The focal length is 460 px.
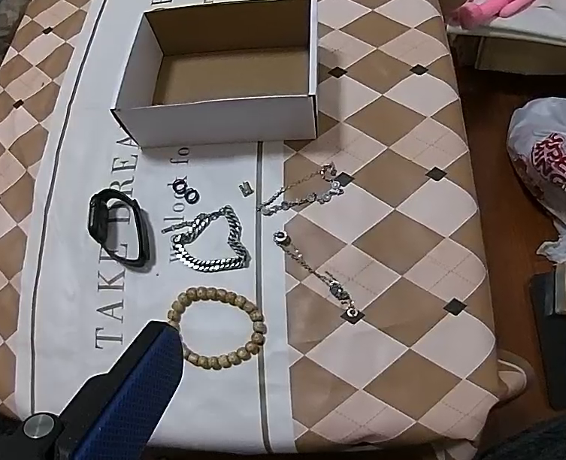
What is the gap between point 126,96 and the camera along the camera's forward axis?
0.40 m

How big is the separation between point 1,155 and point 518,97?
3.196 ft

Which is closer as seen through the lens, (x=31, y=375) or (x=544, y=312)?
(x=31, y=375)

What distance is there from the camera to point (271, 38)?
453 mm

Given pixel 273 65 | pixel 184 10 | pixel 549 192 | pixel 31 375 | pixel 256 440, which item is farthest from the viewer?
pixel 549 192

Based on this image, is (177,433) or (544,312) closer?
(177,433)

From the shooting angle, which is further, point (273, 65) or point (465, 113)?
point (465, 113)

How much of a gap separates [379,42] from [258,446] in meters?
0.41

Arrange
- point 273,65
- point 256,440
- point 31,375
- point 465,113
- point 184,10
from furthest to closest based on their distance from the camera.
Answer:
point 465,113
point 273,65
point 184,10
point 31,375
point 256,440

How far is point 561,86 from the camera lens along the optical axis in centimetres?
88.3

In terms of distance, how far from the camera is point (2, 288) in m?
0.41

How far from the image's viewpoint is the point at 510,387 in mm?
370

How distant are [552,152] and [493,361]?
482 millimetres

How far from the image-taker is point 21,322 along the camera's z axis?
400 millimetres

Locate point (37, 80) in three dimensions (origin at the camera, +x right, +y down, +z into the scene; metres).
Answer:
(-0.315, -0.173, 0.499)

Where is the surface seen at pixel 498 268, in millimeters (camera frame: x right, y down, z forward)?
(396, 77, 792)

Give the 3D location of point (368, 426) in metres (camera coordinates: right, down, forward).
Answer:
(0.061, 0.156, 0.338)

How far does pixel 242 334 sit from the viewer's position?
0.37 metres

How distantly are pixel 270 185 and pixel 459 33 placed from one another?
59.0cm

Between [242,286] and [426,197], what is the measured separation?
0.580 feet

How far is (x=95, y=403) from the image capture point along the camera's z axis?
0.275 ft

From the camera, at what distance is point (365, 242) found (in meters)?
0.39

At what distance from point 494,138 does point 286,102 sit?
674 millimetres
